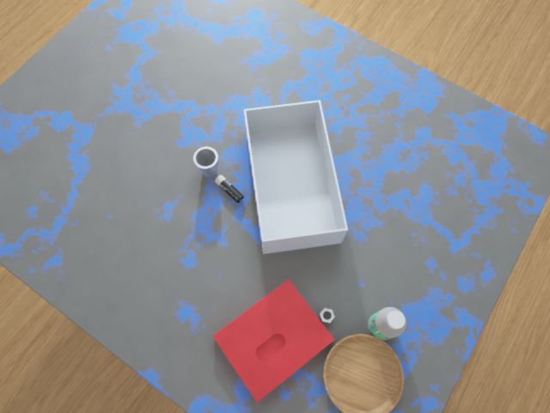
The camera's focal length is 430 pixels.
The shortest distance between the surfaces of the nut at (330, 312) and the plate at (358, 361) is 3.7 centimetres.
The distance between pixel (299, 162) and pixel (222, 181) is 17.7 centimetres.
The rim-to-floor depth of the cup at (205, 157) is 6.1 centimetres.
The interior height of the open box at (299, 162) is 8.6 centimetres.
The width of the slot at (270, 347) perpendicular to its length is 2.9 centimetres.
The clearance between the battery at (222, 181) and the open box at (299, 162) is 2.4 centimetres.
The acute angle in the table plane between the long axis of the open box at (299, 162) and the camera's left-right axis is 82 degrees.
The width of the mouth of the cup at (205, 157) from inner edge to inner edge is 4.1 centimetres.
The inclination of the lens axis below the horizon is 69 degrees.
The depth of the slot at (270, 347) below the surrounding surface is 0.8 centimetres.
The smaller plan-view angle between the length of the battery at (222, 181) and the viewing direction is 45 degrees.
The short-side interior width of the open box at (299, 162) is 15.6 centimetres.
